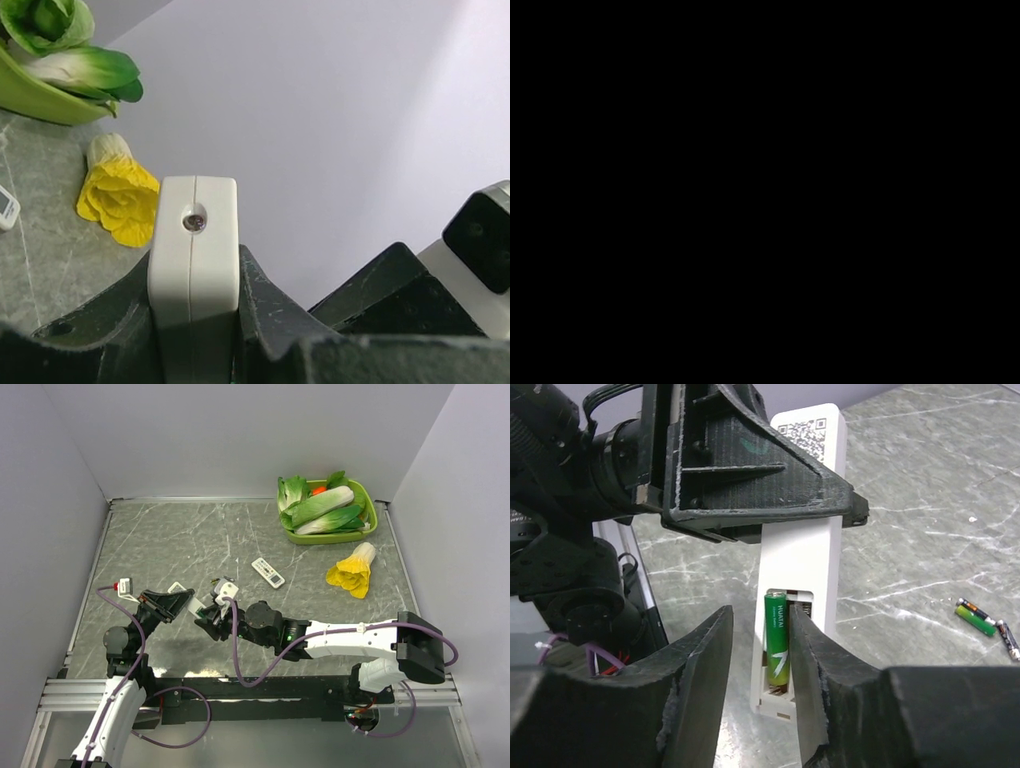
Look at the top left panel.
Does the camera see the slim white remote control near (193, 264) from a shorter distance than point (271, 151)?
Yes
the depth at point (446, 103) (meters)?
Roughly 0.88m.
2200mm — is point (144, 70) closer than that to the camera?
Yes
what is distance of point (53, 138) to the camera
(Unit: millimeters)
Looks like 660mm.
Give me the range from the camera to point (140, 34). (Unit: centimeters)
It's about 95cm away.
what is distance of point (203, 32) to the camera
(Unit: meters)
0.93m or so.
